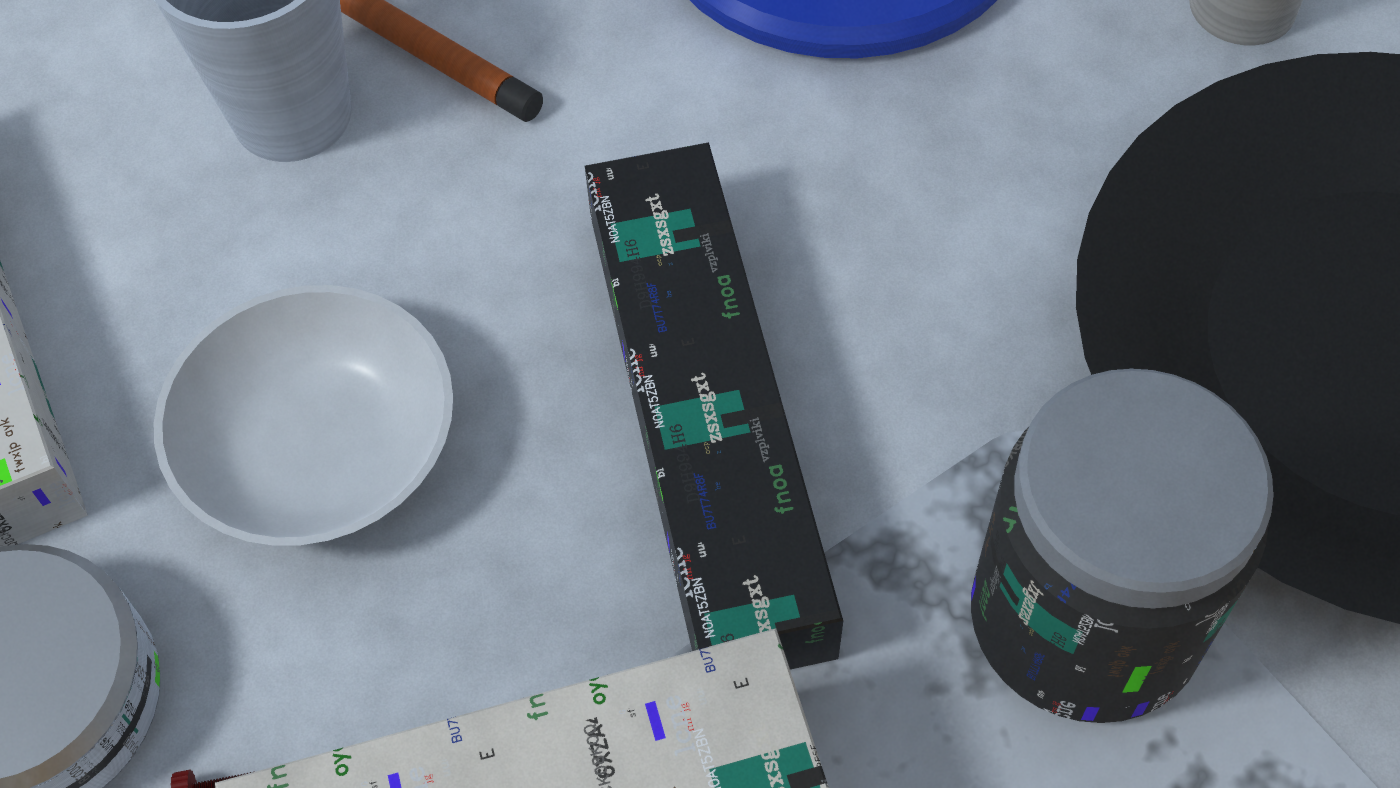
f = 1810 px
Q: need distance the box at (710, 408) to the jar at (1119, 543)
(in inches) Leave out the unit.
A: 6.2
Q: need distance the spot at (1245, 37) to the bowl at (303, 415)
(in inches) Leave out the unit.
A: 15.6
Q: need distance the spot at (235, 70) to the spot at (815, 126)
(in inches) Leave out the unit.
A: 8.7
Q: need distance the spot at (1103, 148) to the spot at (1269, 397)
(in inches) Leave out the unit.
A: 4.8
